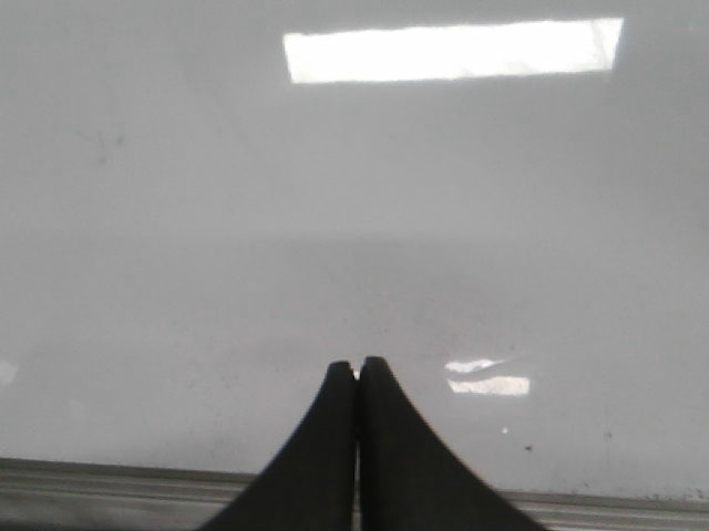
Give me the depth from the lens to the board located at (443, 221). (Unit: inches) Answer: About 7.6 in.
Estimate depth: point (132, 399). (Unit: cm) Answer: About 19.4 cm.
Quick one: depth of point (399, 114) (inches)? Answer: About 7.8 in.
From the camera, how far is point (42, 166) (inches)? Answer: About 8.3 in.
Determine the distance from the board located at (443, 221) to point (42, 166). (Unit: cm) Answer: About 15.5 cm.
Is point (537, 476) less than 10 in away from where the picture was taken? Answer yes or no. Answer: Yes.
